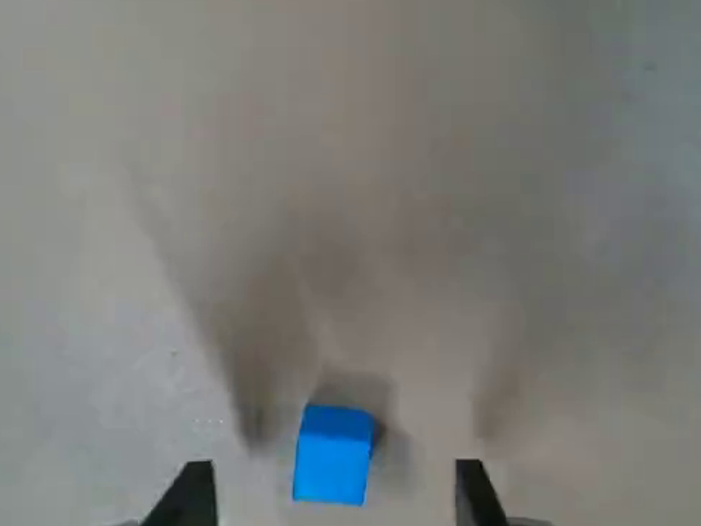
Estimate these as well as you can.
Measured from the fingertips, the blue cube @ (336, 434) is 1.2 cm away.
